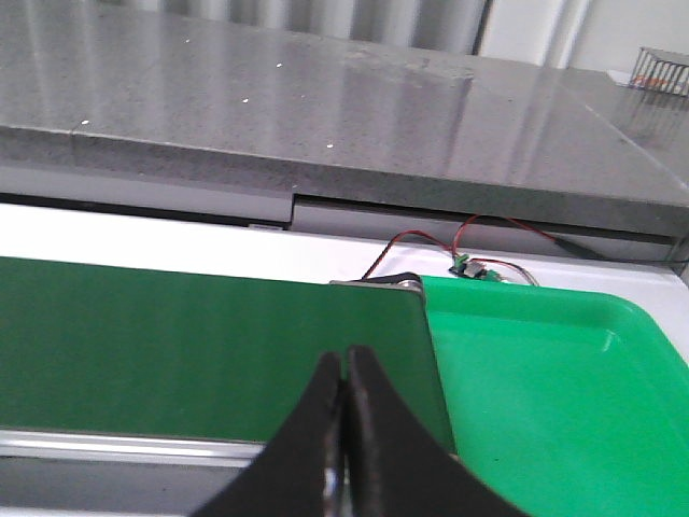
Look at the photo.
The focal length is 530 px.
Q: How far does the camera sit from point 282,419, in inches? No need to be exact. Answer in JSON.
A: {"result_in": 12}
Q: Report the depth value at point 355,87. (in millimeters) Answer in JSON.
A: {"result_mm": 805}
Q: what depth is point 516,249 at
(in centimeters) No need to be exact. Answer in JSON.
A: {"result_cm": 64}
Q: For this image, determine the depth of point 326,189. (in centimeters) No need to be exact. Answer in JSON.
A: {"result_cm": 57}
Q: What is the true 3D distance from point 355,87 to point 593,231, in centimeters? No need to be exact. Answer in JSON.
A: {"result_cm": 40}
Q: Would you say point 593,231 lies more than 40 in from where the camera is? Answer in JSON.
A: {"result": false}
